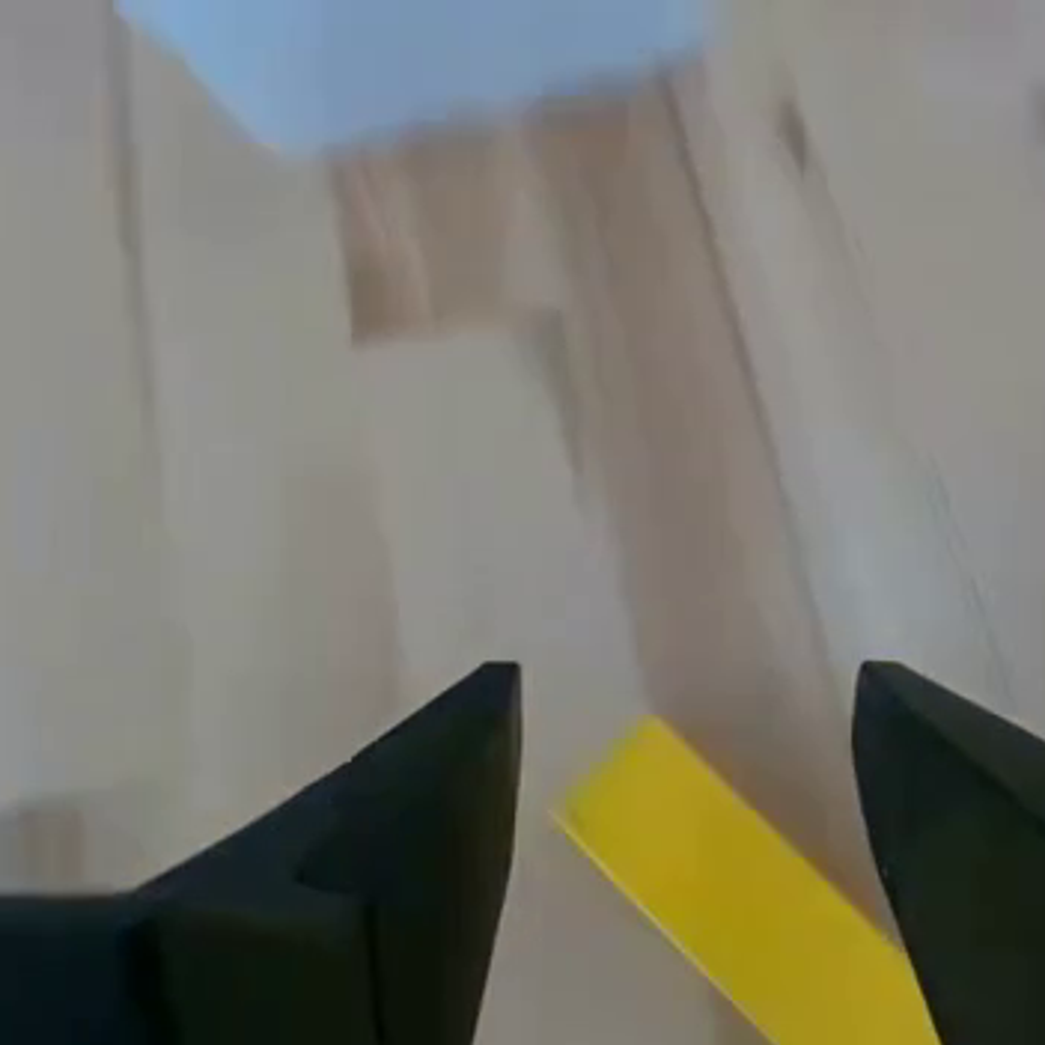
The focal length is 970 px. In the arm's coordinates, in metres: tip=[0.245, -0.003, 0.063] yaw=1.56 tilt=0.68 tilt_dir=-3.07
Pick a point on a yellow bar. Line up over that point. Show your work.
Yellow bar: pixel (754, 924)
Spot straight below the gripper: (685, 760)
Gap right in the picture ≈ 0.010 m
Gap up in the picture ≈ -0.026 m
Picture right, in the arm's axes = (cos(yaw), sin(yaw)) = (cos(1.56), sin(1.56)) = (0.011, 1.000)
Picture up, in the arm's axes = (-sin(yaw), cos(yaw)) = (-1.000, 0.011)
Move = gap right · picture right + gap up · picture up = 0.010 · (0.011, 1.000) + (-0.026) · (-1.000, 0.011) = (0.026, 0.010) m
Target = tip + move = (0.245, -0.003) + (0.026, 0.010) = (0.271, 0.007) m
Length of the move = √(0.026² + 0.010²) = 0.028 m
Lined up before moving (within 0.02 m)? 0.028 ≥ 0.02, so no
